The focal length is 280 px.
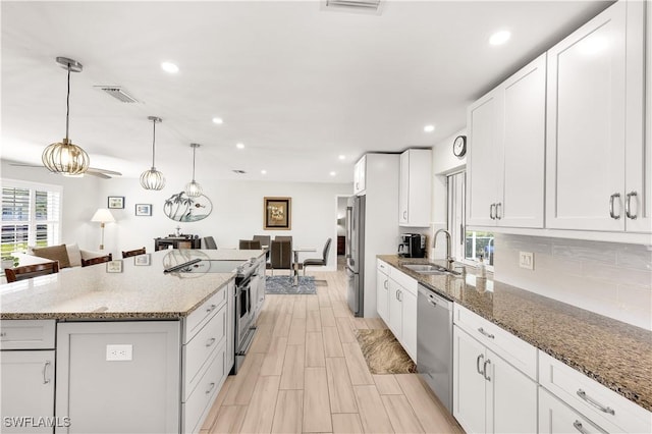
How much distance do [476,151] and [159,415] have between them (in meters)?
2.63

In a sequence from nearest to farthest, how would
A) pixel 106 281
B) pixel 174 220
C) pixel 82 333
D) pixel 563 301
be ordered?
pixel 82 333 → pixel 563 301 → pixel 106 281 → pixel 174 220

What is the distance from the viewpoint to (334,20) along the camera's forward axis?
4.76 ft

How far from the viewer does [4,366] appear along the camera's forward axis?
1.44 meters

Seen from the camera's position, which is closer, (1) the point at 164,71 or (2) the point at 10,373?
(2) the point at 10,373

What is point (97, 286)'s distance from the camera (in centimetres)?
196

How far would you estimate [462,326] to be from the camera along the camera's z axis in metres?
1.81

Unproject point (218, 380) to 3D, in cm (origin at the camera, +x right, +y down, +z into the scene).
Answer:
(-82, 124, 216)

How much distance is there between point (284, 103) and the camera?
2.50m

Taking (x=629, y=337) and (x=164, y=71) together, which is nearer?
(x=629, y=337)

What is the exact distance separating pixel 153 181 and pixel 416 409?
3546 millimetres

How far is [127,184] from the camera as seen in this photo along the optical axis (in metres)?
7.50

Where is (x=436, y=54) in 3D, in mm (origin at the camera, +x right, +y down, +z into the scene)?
(670, -985, 1724)

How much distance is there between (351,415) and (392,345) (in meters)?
1.24

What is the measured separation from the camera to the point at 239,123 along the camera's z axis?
3078 millimetres

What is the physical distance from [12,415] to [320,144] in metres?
3.43

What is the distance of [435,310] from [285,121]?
2260mm

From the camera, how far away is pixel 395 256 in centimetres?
403

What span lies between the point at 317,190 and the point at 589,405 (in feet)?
22.7

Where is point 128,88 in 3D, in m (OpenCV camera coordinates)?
(-1.55, -1.01, 2.24)

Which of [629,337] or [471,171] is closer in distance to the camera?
[629,337]

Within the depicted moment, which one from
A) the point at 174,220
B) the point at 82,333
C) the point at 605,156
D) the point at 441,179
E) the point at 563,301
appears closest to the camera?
the point at 605,156

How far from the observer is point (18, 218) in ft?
17.4
